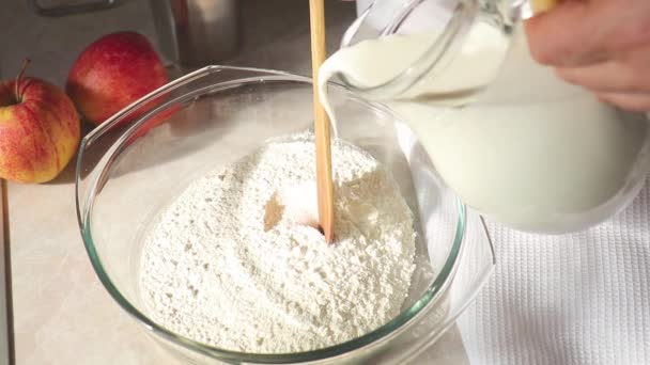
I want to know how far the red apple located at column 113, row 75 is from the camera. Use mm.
about 788 mm
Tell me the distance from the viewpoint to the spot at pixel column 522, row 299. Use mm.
about 676 mm
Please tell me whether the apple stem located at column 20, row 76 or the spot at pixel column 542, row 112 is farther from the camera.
the apple stem located at column 20, row 76
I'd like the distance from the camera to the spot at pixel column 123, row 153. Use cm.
about 74.4 cm
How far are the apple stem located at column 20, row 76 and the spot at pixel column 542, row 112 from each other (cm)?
about 39.6 cm
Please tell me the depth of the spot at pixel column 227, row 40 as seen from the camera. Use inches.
about 34.0 in
